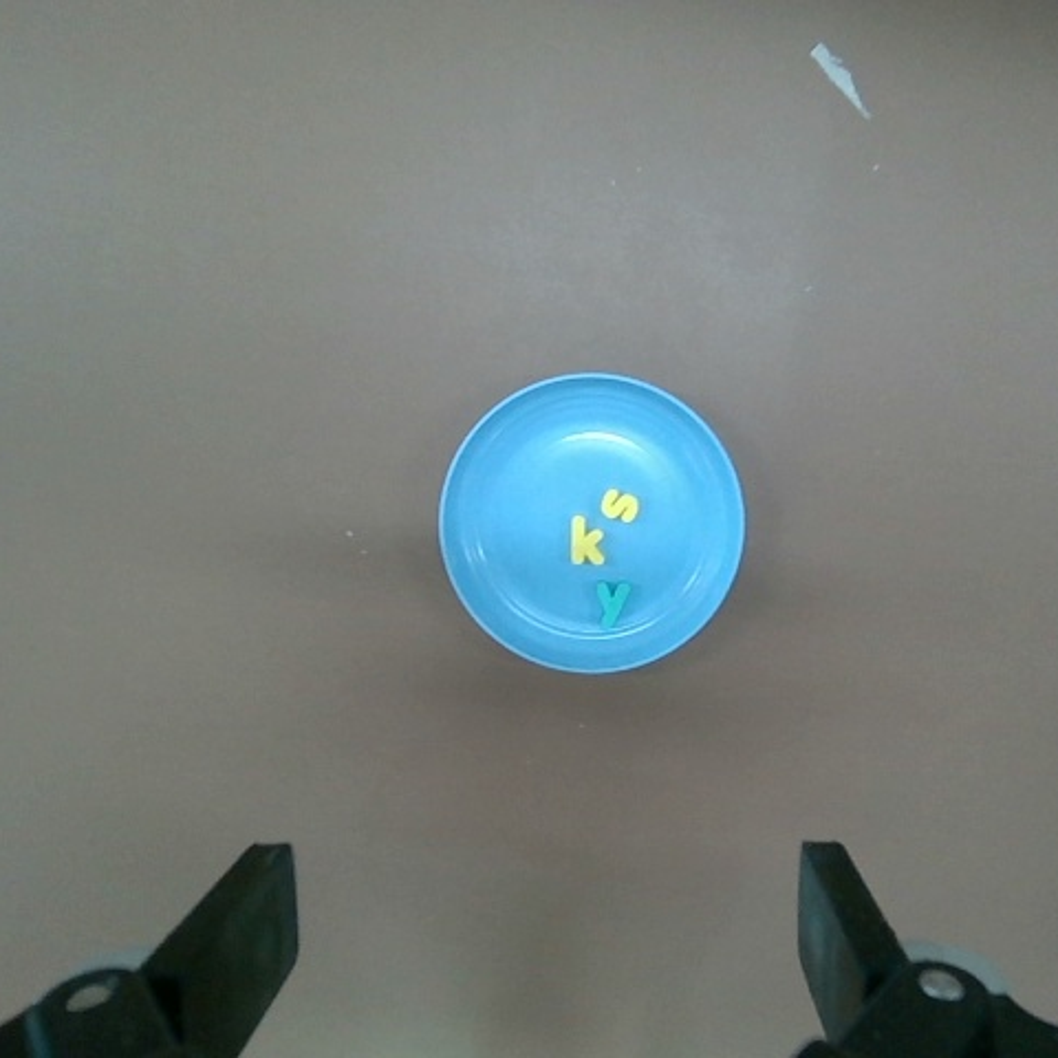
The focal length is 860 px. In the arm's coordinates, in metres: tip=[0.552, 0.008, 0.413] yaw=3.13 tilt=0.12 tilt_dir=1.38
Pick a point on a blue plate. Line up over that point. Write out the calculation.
Blue plate: pixel (589, 497)
Going straight down, the gripper lands at: (602, 503)
Error right in the image ≈ -0.009 m
Error up in the image ≈ 0.004 m
Image right, in the arm's axes = (cos(yaw), sin(yaw)) = (cos(3.13), sin(3.13)) = (-1.000, 0.012)
Image up, in the arm's axes = (-sin(yaw), cos(yaw)) = (-0.012, -1.000)
Move = error right · image right + error up · image up = -0.009 · (-1.000, 0.012) + 0.004 · (-0.012, -1.000) = (0.009, -0.004) m
New position = tip + move = (0.552, 0.008) + (0.009, -0.004) = (0.561, 0.004) m
Distance to move = √(0.009² + (-0.004)²) = 0.010 m
Lined up before the move (within 0.02 m)? 0.010 < 0.02, so yes
